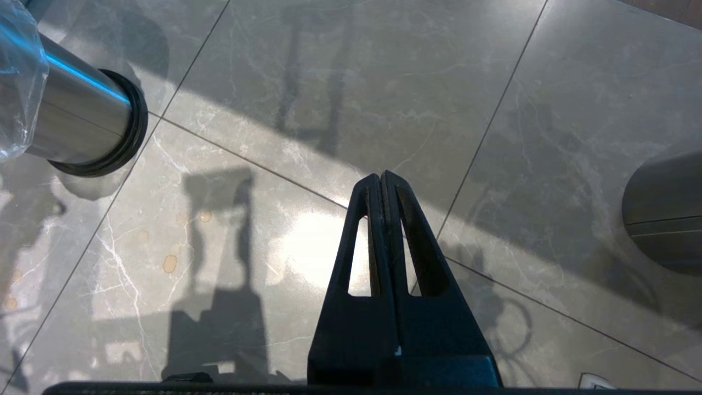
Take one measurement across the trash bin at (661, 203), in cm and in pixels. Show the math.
Physical size ≈ 18.5 cm
Edges: (661, 154), (661, 264)
Size in pixels = 264 - 154 = 110 px
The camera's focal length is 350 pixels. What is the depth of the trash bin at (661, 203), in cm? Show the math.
Depth = focal length × physical size / size in pixels = 350 × 18.5 / 110 = 58.9 cm
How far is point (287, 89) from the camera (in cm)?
68.6
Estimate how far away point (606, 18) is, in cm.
65.9
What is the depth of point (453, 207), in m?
0.63
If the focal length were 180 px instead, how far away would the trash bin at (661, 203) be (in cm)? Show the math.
Depth = focal length × physical size / size in pixels = 180 × 18.5 / 110 = 30.3 cm
